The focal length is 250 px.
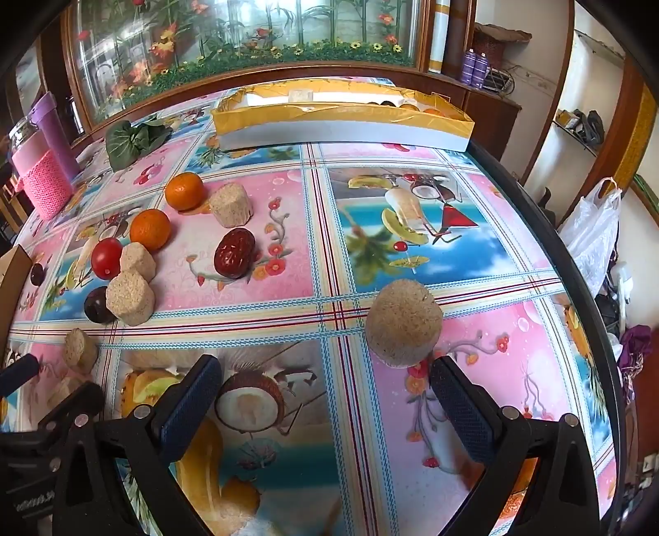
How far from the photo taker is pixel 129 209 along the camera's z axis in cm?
18.7

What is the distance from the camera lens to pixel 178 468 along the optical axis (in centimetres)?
8.1

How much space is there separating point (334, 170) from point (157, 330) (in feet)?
0.602

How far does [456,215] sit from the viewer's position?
0.176 m

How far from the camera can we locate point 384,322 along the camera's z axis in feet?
0.317

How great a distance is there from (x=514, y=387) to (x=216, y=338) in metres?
0.164

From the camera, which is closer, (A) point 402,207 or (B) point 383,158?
(A) point 402,207

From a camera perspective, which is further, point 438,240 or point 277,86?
point 277,86

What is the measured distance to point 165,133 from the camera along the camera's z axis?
0.285 meters

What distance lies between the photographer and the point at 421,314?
0.096 meters

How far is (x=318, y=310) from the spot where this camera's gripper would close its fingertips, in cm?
2.3

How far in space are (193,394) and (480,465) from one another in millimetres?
132

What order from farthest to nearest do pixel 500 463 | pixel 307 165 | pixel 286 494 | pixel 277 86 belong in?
pixel 277 86, pixel 307 165, pixel 286 494, pixel 500 463

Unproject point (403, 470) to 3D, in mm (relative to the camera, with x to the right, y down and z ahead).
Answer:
(34, 81, 85)

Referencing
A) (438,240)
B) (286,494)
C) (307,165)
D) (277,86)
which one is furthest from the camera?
(277,86)

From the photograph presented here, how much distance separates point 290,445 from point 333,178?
0.190m

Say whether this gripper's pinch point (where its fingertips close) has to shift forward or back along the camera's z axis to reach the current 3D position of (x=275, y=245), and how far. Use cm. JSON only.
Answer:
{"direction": "forward", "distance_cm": 2.7}

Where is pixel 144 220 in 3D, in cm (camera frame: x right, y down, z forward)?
(-12.6, -4.5, 14.0)

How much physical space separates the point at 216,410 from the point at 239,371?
0.023m

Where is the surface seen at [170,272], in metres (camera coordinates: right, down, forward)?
(-0.103, -0.008, 0.145)

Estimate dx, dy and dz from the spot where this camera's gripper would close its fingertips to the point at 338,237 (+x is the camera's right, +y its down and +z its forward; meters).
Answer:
(0.007, -0.067, 0.031)

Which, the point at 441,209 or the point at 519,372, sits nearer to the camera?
the point at 519,372

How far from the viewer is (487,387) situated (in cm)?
10.4

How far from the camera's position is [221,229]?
0.165 meters

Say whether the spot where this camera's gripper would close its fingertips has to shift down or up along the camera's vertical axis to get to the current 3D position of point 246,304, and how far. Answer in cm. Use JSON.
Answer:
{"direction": "up", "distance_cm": 2.5}

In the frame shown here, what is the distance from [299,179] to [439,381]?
6.96 inches

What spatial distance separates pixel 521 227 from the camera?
6.83 inches
